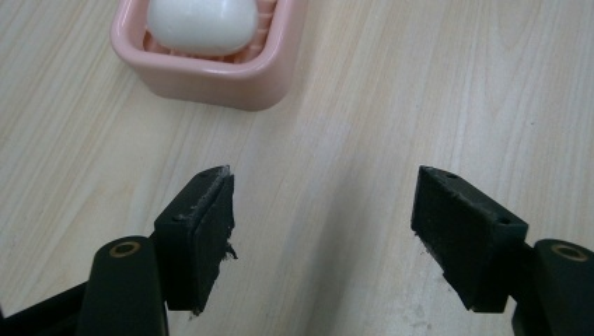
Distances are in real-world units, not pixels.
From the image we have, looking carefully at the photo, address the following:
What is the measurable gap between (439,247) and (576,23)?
0.173 meters

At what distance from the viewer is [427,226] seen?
0.091 m

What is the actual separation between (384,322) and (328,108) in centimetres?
10.9

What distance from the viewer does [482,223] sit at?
69 mm

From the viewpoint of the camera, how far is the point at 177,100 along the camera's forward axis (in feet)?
0.554

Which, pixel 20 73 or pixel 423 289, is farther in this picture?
pixel 20 73

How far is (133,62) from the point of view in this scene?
0.142 metres

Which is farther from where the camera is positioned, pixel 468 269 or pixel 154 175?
pixel 154 175

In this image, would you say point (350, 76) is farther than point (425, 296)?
Yes

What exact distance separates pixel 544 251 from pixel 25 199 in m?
0.219

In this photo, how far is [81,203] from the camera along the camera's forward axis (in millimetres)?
158

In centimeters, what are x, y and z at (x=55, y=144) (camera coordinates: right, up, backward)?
(-13.4, 1.3, -16.7)

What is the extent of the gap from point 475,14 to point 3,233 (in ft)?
0.926

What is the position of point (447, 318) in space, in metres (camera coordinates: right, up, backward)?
(0.069, -0.069, -0.138)

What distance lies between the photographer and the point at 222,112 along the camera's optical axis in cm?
16.6

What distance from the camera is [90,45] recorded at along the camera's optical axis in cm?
18.0

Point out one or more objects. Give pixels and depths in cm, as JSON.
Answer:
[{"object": "soap", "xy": [202, 24], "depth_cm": 13.0}, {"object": "dish", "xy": [210, 66], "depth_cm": 13.7}]

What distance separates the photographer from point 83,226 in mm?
156
